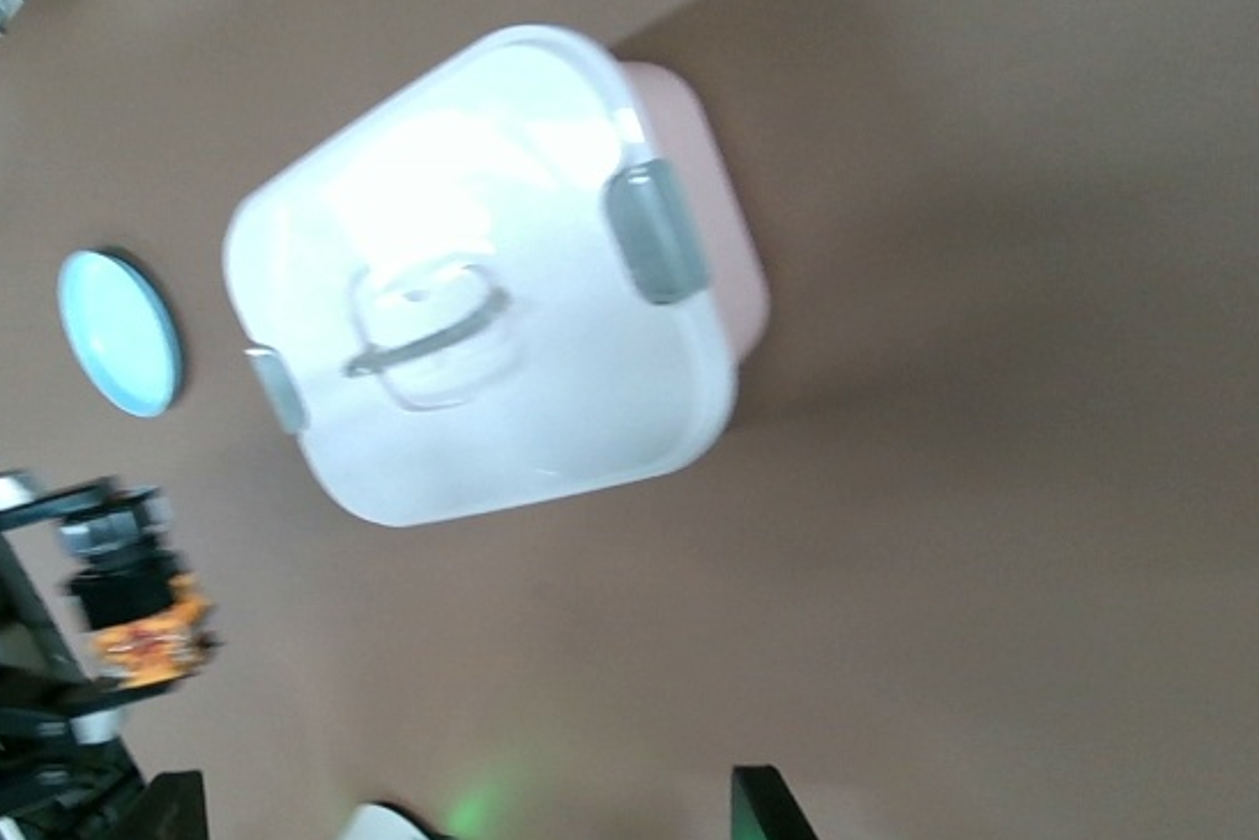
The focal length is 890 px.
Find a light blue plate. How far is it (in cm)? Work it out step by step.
Position in the image: (116, 318)
Edge pixels: (81, 252), (161, 410)
Size in pixels = √((161 - 81)² + (410 - 252)²) = 177 px
True size ≈ 18.5 cm
Depth = focal length · true size / size in pixels = 890 · 18.5 / 177 = 93.0 cm
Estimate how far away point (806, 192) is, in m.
0.52
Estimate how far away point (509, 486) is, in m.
0.54
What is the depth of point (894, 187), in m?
0.50
